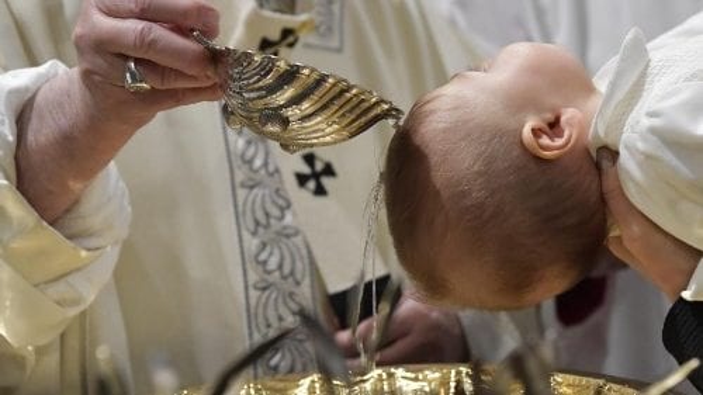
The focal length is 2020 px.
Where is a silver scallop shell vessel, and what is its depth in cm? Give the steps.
Position in the image: (294, 99)
Edge pixels: (196, 40), (395, 124)
Size in the image = sqrt((395 - 196)^2 + (124 - 40)^2) = 216 px
Real size ≈ 12.0 cm
Depth = focal length * real size / size in the image = 2020 * 12.0 / 216 = 112.2 cm
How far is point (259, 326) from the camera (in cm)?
153.8
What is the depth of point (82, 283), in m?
1.347
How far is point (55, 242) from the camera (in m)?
1.316
